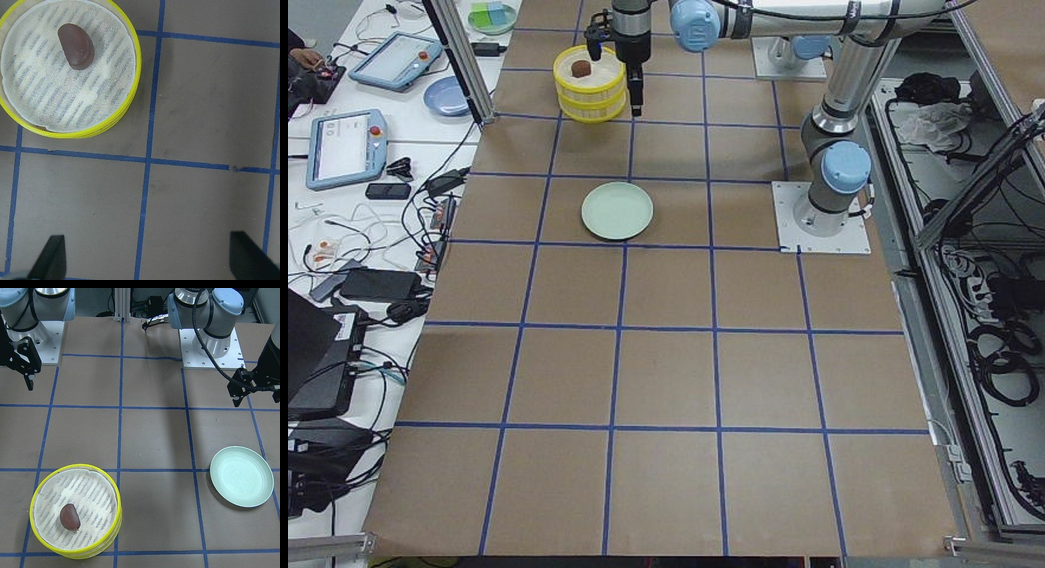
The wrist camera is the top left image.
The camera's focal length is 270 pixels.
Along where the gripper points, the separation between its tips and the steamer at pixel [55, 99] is 27.1cm.
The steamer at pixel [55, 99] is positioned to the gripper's left.
